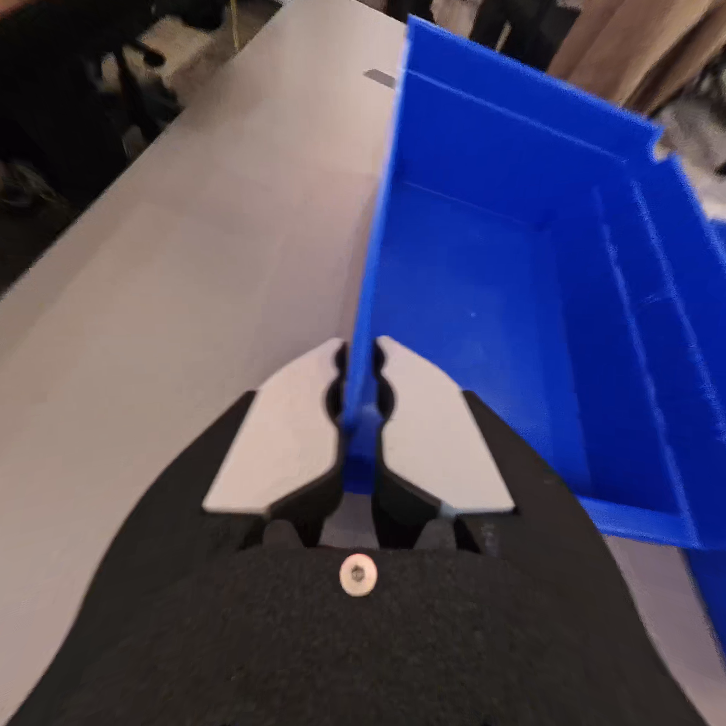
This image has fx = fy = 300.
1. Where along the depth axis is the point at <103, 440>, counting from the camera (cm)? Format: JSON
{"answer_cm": 15.4}
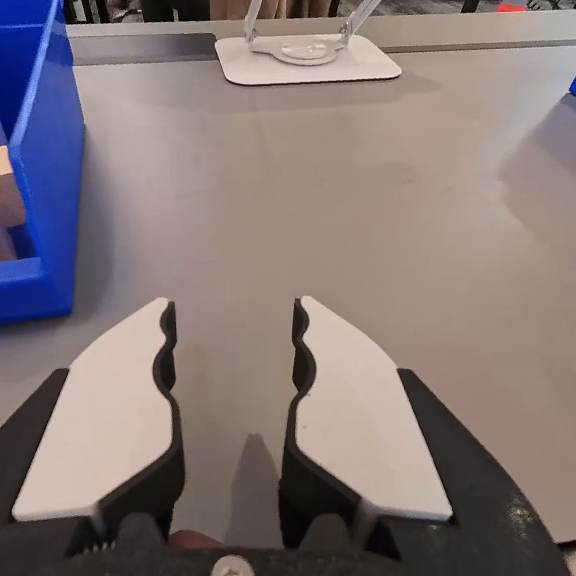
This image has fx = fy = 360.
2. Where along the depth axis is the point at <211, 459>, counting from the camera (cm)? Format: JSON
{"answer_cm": 15.8}
